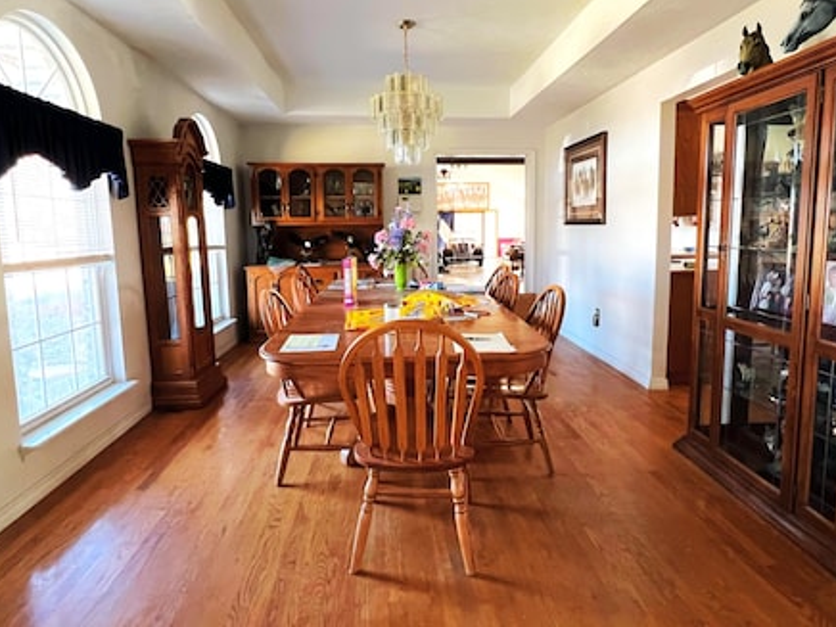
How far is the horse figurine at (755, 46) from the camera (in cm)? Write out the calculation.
Endpoints: (756, 23), (756, 70)
Physical size ~ 19.7 cm
Size in pixels = 70 - 23 = 47 px
Focal length ~ 520 px
Distance = focal length * physical size / size in pixels = 520 * 19.7 / 47 = 218.0 cm
